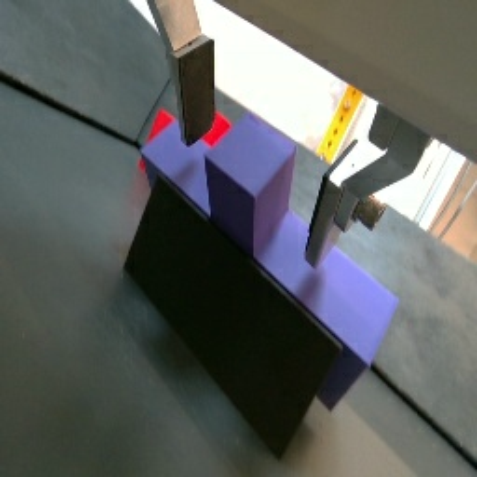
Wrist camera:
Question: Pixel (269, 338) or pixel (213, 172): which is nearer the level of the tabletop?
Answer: pixel (269, 338)

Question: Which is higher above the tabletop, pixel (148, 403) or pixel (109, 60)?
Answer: pixel (109, 60)

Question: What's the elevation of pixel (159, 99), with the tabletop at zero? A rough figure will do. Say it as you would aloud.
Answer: seven centimetres

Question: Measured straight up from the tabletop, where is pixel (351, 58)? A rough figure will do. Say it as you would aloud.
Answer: ten centimetres

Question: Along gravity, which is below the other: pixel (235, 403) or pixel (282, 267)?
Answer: pixel (235, 403)

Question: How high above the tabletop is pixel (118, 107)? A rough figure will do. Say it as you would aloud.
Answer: three centimetres

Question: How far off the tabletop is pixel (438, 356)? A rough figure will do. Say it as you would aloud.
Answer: five centimetres

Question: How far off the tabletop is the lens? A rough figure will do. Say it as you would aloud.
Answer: eight centimetres

